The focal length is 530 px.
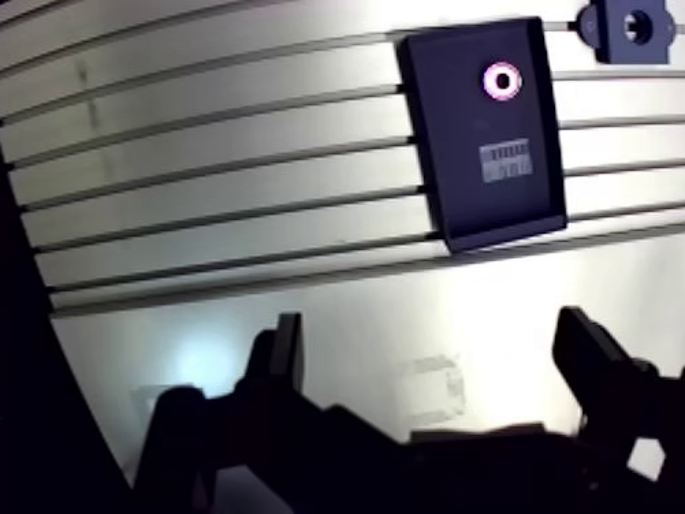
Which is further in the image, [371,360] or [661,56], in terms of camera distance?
[371,360]

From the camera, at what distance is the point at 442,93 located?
460 millimetres

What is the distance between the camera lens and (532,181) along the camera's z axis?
19.45 inches

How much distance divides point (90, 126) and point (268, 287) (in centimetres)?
24.6

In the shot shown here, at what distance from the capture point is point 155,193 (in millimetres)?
497

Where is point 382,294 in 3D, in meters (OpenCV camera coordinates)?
(0.040, 0.038, 0.536)

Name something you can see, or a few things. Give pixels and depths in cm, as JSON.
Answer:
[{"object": "bearing", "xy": [502, 78], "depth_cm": 45.2}, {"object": "dark blue tray", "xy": [487, 192], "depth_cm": 49.8}, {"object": "slotted aluminium table", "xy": [215, 178], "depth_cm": 49.3}, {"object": "white label", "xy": [506, 156], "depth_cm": 48.4}, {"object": "housing", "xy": [632, 26], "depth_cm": 43.9}, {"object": "smooth plate", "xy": [350, 328], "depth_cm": 55.0}]

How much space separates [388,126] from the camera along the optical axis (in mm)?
478

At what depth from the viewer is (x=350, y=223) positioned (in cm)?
51.5

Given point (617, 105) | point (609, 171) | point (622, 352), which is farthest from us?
point (609, 171)

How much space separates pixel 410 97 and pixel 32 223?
1.379 ft

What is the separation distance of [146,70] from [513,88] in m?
0.342

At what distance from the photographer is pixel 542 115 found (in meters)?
0.468

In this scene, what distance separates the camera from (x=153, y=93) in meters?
0.458

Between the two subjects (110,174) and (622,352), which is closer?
(622,352)

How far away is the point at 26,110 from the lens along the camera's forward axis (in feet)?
1.499

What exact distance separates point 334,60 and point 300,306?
0.246 metres

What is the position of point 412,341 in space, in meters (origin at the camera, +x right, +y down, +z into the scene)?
(0.076, 0.091, 0.562)
